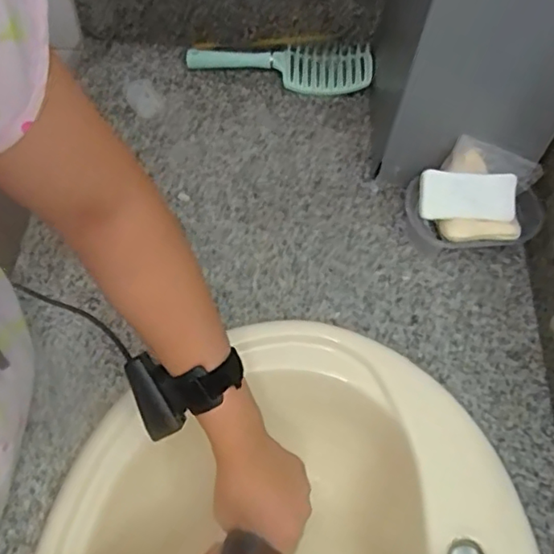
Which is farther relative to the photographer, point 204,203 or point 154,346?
point 204,203

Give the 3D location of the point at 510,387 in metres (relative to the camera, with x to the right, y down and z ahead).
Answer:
(0.241, 0.113, 0.598)

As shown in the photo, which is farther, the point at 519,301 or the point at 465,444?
the point at 519,301

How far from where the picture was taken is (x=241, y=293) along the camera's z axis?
0.63m

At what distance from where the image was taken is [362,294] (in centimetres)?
63.4

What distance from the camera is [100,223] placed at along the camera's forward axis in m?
0.37

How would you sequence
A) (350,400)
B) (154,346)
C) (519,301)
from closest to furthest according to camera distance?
(154,346) < (350,400) < (519,301)

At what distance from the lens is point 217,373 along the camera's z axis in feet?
1.43

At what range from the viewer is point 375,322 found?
62.3 cm

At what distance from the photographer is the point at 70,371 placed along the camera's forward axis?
1.881 ft

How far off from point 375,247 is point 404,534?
29.9 centimetres

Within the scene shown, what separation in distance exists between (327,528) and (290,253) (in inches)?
11.85

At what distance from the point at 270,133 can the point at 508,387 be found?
403 mm

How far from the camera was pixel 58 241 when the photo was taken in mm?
636

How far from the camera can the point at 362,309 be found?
2.058 ft

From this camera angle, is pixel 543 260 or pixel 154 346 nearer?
pixel 154 346

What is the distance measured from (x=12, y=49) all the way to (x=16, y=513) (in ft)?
1.34

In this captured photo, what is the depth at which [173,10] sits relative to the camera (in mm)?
736

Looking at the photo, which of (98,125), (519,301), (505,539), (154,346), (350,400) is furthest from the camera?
(519,301)

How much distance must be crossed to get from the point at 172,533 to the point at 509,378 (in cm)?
37.7

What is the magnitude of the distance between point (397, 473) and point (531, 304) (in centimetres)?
24.3

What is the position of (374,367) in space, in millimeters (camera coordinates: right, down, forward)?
(99, 91, 587)

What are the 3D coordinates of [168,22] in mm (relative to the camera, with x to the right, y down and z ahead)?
(-144, -338, 754)
